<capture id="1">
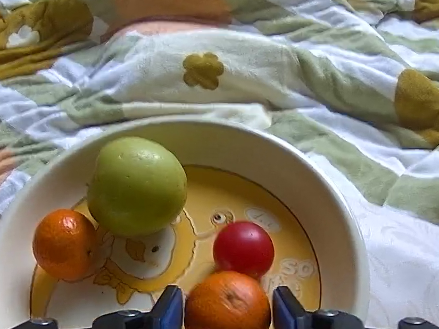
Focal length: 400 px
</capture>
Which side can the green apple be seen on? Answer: Left.
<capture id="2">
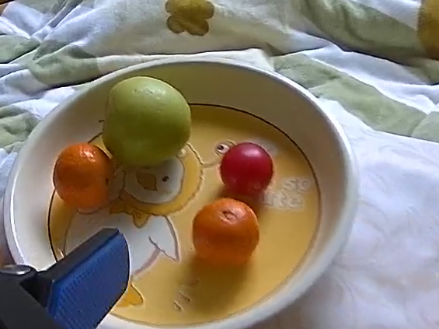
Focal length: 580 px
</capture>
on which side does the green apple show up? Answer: Left.
